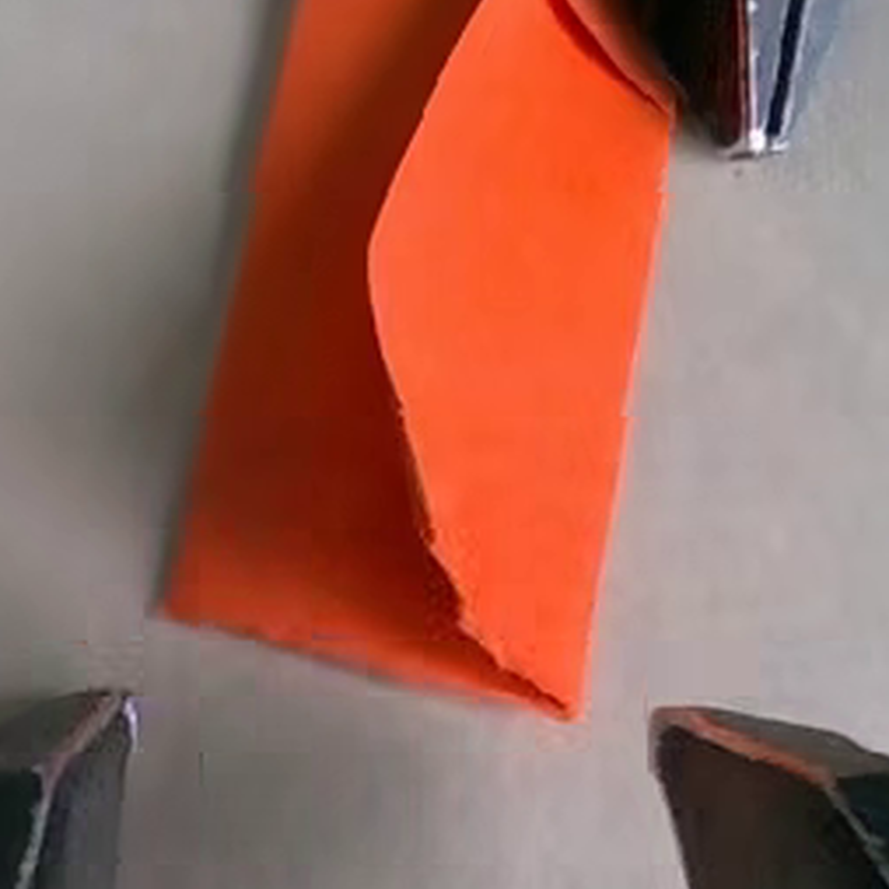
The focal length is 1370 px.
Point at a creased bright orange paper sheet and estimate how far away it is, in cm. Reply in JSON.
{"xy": [477, 425], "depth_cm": 12.4}
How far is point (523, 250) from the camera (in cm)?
13.5
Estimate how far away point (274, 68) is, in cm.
14.1
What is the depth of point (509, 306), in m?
0.132
